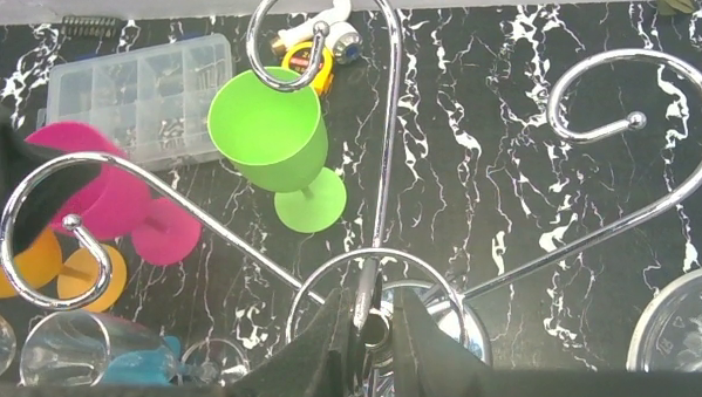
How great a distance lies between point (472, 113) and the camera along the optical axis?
0.55 m

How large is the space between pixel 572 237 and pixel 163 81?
45.5 cm

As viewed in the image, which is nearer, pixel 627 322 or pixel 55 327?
pixel 55 327

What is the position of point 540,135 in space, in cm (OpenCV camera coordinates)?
(19.9, -6.6, 52.4)

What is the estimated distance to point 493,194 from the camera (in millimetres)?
507

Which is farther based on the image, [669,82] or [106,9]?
[106,9]

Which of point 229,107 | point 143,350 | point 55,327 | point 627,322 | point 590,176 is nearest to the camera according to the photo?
point 55,327

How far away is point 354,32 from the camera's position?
1.838 feet

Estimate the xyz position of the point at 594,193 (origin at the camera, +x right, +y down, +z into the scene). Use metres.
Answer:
(0.243, -0.005, 0.492)

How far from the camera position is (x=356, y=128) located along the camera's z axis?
55.8cm

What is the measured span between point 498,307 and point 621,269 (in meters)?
0.12

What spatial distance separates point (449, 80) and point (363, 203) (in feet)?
0.56

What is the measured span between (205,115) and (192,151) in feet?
0.13

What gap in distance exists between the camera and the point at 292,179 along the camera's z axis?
1.310ft

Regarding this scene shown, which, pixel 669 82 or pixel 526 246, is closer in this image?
pixel 526 246

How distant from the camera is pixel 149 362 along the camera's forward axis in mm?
339

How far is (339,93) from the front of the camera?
577 millimetres

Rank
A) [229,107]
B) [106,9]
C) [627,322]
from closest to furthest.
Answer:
[229,107]
[627,322]
[106,9]

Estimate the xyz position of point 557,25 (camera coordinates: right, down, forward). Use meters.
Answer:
(0.233, -0.195, 0.572)

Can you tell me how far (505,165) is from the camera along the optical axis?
1.697ft

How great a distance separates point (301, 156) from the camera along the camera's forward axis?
37.5cm

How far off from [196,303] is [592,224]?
0.40 metres

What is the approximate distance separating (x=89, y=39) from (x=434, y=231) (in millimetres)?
489
